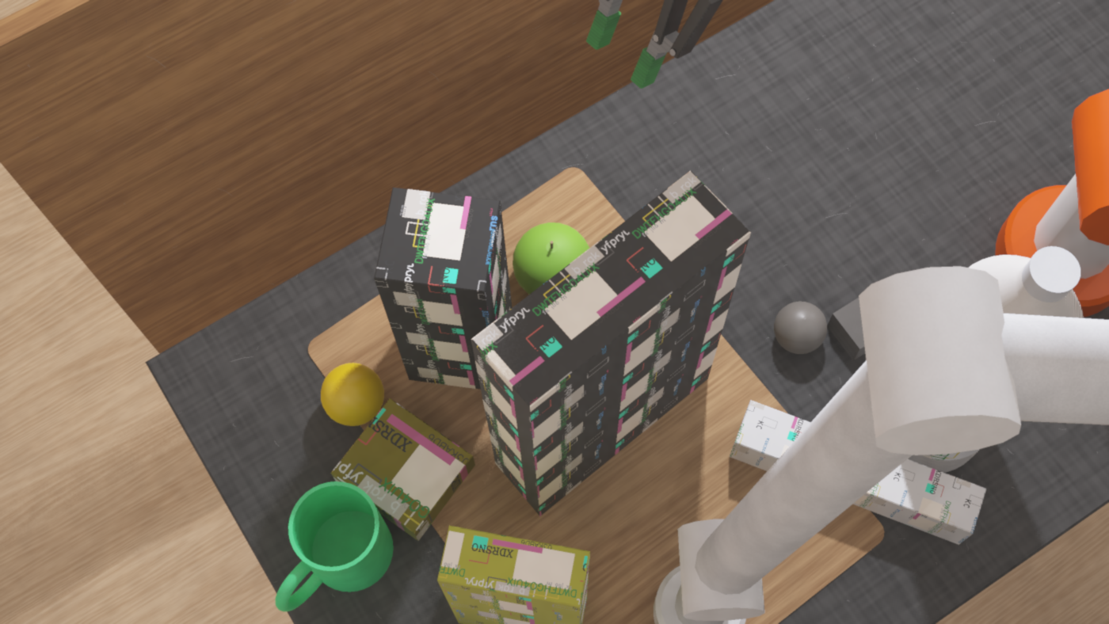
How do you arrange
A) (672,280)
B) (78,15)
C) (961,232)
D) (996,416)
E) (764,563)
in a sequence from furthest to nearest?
(961,232) → (78,15) → (672,280) → (764,563) → (996,416)

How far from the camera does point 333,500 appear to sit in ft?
3.425

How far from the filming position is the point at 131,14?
3.322ft

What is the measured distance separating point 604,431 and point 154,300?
1.922 feet

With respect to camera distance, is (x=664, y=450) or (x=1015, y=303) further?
(x=664, y=450)

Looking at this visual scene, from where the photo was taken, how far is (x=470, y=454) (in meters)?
1.069

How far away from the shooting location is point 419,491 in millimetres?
1059

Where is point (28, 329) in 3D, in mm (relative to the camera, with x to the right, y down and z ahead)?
(-802, 26, 2086)

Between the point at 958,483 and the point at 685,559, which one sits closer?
the point at 685,559

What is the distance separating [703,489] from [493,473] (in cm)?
16.8

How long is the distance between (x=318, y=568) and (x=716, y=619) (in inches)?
11.40

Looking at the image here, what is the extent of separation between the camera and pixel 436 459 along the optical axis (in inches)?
42.04

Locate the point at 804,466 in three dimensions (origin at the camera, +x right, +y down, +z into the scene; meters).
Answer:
(0.114, 0.070, 0.623)

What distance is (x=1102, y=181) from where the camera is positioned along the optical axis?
38.20 inches

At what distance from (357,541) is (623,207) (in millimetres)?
360

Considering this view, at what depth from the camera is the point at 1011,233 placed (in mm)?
1128

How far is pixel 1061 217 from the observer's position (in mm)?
1065
